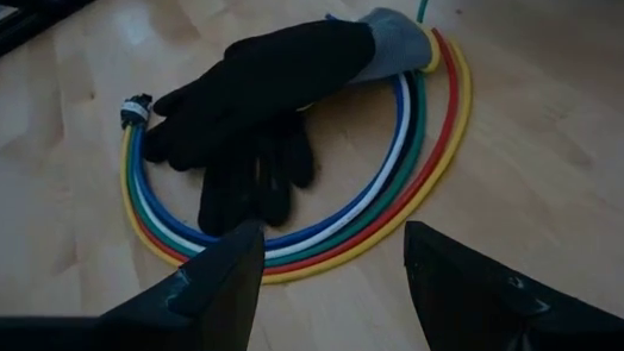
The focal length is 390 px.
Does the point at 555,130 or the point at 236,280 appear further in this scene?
the point at 555,130

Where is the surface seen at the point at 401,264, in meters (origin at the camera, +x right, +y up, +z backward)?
(0.049, -0.049, -0.215)

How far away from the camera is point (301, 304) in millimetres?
218

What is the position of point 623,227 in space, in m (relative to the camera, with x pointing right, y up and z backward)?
(0.152, -0.026, -0.195)

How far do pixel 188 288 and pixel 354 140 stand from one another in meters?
0.21

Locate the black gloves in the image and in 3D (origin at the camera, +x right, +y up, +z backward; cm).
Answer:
(256, 92), at (-3.8, 5.7, -26.3)

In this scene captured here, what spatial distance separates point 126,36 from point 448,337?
0.50 m

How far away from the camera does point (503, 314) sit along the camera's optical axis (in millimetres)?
63

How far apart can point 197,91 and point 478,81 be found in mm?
201

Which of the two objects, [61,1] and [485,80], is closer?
[485,80]

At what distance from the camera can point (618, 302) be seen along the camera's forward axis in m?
0.18

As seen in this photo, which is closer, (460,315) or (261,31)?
(460,315)

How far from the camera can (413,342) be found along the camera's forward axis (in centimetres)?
19.2

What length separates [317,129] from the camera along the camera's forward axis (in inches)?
11.25

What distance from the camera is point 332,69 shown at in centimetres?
25.6

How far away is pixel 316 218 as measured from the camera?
0.804ft

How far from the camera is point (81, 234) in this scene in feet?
0.97

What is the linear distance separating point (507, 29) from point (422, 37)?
0.07 m
